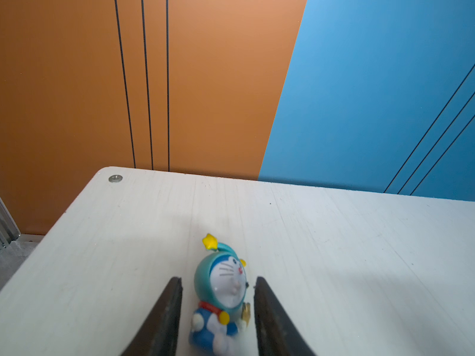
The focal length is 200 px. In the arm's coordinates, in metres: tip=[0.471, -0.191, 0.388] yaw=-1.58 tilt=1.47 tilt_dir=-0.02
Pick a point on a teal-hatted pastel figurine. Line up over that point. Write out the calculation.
Teal-hatted pastel figurine: at (222, 315)
Spot straight below the gripper: (218, 287)
Offset right in the image ≈ 0.002 m
Offset up in the image ≈ -0.008 m
Image right, in the arm's axes = (cos(yaw), sin(yaw)) = (cos(-1.58), sin(-1.58)) = (-0.009, -1.000)
Image up, in the arm's axes = (-sin(yaw), cos(yaw)) = (1.000, -0.009)
Move = offset right · image right + offset up · image up = 0.002 · (-0.009, -1.000) + (-0.008) · (1.000, -0.009) = (-0.008, -0.002) m
Target = tip + move = (0.471, -0.191) + (-0.008, -0.002) = (0.463, -0.193) m
Distance to move = √((-0.008)² + (-0.002)²) = 0.008 m
Lined up before the move (within 0.02 m)? 0.008 < 0.02, so yes
